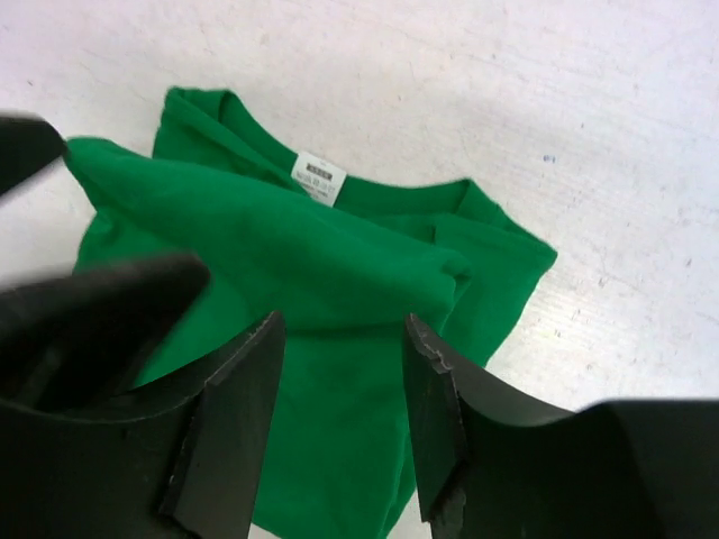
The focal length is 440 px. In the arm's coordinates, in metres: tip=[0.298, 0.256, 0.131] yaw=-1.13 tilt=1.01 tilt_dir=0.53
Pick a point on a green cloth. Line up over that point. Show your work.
Green cloth: at (435, 253)
Where the gripper would land: (368, 326)
Offset right in the image ≈ 0.035 m
Offset up in the image ≈ 0.036 m
Image right, in the arm's axes = (cos(yaw), sin(yaw)) = (cos(-1.13), sin(-1.13)) = (0.427, -0.904)
Image up, in the arm's axes = (-sin(yaw), cos(yaw)) = (0.904, 0.427)
Move = offset right × image right + offset up × image up = 0.035 × (0.427, -0.904) + 0.036 × (0.904, 0.427) = (0.047, -0.016) m
New position = tip + move = (0.298, 0.256) + (0.047, -0.016) = (0.345, 0.240) m
Distance to move = √(0.047² + (-0.016)²) = 0.050 m
Lined up to begin with (within 0.02 m)? 0.050 ≥ 0.02, so no
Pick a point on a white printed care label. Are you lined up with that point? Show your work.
White printed care label: at (320, 179)
Where the gripper would land: (368, 326)
Offset right in the image ≈ -0.032 m
Offset up in the image ≈ 0.088 m
Image right, in the arm's axes = (cos(yaw), sin(yaw)) = (cos(-1.13), sin(-1.13)) = (0.427, -0.904)
Image up, in the arm's axes = (-sin(yaw), cos(yaw)) = (0.904, 0.427)
Move = offset right × image right + offset up × image up = -0.032 × (0.427, -0.904) + 0.088 × (0.904, 0.427) = (0.066, 0.067) m
New position = tip + move = (0.298, 0.256) + (0.066, 0.067) = (0.364, 0.323) m
Distance to move = √(0.066² + 0.067²) = 0.094 m
Lined up (within 0.02 m)? 0.094 ≥ 0.02, so no
